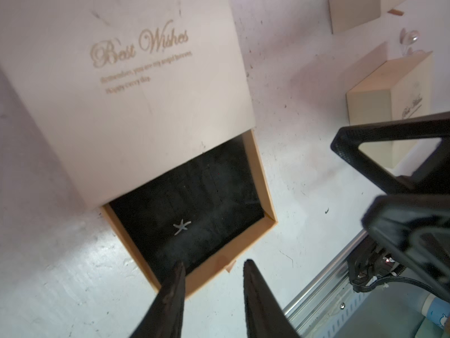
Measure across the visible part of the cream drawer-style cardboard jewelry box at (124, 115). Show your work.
Actual span ~ 9.2 cm
Opposite edges: (58, 157), (238, 44)
Apparent span = sqrt((238 - 58)**2 + (157 - 44)**2) = 213 px
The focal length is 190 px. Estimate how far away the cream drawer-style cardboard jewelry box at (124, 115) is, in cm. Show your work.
Distance from the camera = focal length * actual span / apparent span = 190 * 9.2 / 213 = 8.2 cm
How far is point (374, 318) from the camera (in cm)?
34.9
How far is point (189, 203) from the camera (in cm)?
12.2
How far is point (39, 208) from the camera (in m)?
0.099
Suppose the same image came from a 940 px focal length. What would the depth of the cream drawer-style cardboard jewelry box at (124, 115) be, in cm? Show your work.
Distance from the camera = focal length * actual span / apparent span = 940 * 9.2 / 213 = 40.6 cm
